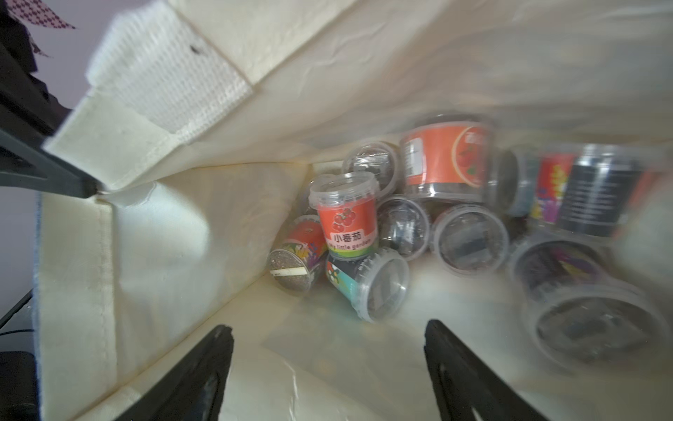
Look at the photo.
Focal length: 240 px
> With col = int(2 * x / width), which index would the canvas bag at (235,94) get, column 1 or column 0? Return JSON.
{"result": "column 0"}
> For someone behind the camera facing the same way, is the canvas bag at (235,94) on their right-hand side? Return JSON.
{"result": "no"}
